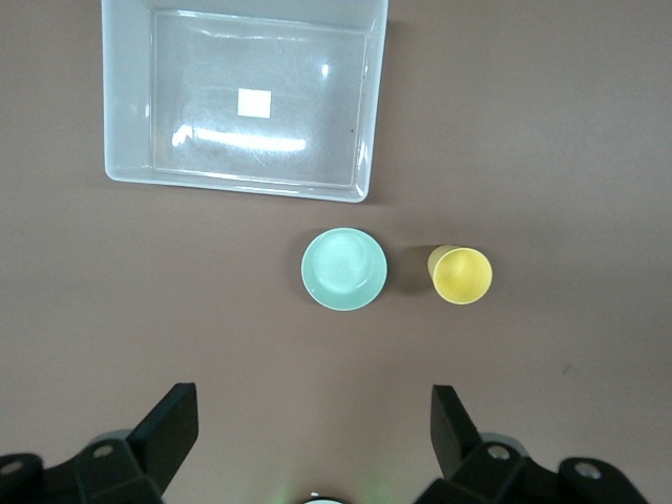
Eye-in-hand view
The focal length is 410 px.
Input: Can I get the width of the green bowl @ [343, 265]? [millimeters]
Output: 124 mm.
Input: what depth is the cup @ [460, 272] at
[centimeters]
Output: 59.0 cm.
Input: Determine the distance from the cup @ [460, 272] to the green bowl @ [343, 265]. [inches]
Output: 6.7 in.
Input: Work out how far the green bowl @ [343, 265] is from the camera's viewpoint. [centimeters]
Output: 61.7 cm.
